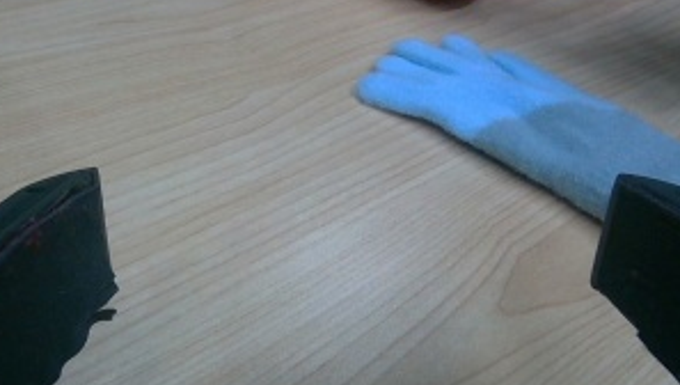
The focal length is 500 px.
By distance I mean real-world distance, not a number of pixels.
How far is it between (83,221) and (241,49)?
179 millimetres

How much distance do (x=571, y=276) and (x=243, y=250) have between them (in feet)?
0.335

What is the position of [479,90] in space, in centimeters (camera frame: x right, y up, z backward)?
(5.8, 4.2, -20.9)

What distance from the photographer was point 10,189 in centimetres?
16.0

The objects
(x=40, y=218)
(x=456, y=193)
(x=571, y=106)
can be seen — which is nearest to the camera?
(x=40, y=218)

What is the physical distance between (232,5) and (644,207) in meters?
0.243

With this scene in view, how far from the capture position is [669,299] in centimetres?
7.9

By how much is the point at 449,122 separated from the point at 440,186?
0.030m

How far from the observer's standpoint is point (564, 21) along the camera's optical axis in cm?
29.5

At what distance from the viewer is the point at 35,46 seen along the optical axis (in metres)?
0.223

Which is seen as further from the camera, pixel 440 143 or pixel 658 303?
pixel 440 143

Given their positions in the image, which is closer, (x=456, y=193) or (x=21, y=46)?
(x=456, y=193)

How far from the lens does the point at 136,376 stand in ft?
0.401

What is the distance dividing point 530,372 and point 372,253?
0.176 ft

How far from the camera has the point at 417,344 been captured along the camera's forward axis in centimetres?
13.8

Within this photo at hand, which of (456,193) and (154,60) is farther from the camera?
(154,60)

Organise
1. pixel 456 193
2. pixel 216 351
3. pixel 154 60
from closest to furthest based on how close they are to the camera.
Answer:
pixel 216 351, pixel 456 193, pixel 154 60

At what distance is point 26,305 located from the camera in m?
0.064

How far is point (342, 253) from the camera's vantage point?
157mm

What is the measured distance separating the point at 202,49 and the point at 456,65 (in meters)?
0.120

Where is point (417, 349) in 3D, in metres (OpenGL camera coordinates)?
(0.021, -0.042, -0.137)

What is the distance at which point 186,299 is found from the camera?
0.139 m

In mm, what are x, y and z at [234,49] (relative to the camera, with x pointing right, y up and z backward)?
(-52, 70, -238)
